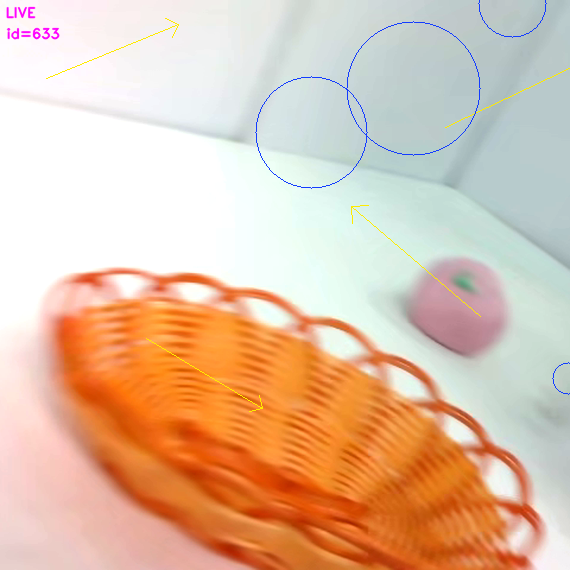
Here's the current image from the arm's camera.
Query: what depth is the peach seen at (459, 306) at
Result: Roughly 43.4 cm
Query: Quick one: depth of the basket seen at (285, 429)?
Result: Roughly 27.6 cm
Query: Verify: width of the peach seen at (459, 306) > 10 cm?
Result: No
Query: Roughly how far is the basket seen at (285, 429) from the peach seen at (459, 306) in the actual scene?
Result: Roughly 18.5 cm
